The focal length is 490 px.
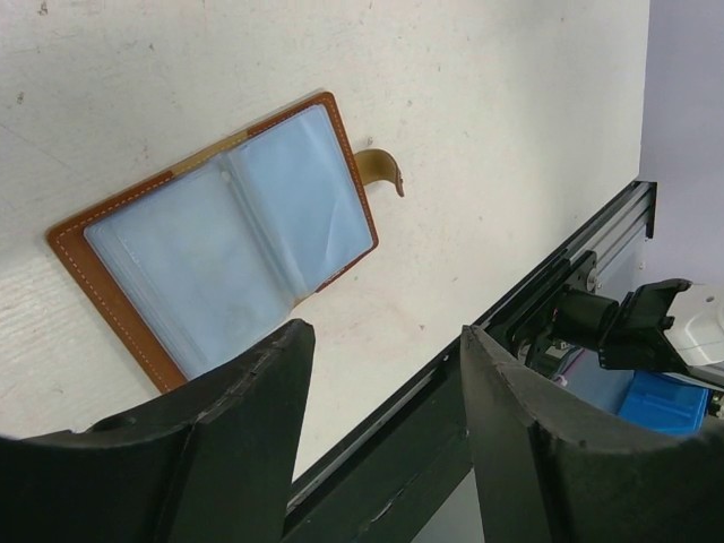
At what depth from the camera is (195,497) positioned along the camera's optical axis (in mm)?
70

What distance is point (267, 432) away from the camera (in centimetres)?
10.3

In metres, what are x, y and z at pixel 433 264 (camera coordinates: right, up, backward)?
(0.058, 0.006, -0.385)

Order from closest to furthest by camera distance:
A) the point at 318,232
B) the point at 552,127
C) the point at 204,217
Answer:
the point at 204,217, the point at 318,232, the point at 552,127

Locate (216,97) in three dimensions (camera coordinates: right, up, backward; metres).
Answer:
(-0.069, 0.083, -0.242)

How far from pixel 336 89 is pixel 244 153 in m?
0.074

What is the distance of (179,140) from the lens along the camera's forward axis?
23.4 cm

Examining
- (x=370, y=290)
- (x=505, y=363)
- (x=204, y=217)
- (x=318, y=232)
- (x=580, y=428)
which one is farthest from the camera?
(x=370, y=290)

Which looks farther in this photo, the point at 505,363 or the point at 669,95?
the point at 669,95

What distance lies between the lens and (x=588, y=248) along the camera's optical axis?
0.592m

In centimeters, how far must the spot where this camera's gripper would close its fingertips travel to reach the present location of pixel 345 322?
18.7

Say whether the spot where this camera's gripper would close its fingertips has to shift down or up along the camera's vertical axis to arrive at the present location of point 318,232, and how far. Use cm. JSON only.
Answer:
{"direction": "up", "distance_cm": 4.1}

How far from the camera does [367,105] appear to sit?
1.001 ft

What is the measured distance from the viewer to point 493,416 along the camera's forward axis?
92 mm

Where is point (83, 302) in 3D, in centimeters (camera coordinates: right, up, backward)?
(-12.1, -1.4, -22.3)

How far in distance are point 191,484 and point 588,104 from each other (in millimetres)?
556

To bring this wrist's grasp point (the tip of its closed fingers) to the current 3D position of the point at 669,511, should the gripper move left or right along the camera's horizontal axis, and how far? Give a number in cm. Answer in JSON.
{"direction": "right", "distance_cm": 1.8}

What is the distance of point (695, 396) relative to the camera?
71.4 centimetres

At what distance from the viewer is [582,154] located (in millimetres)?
523

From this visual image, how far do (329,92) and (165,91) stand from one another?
90mm

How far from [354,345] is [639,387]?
0.623 metres

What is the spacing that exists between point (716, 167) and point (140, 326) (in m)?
0.713

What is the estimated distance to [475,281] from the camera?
17.00 inches

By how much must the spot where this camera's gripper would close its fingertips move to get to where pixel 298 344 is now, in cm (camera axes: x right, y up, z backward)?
(-2.4, 0.0, 1.9)

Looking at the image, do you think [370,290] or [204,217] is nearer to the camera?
[204,217]

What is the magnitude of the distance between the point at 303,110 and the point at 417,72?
101mm

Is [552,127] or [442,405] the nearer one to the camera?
[442,405]
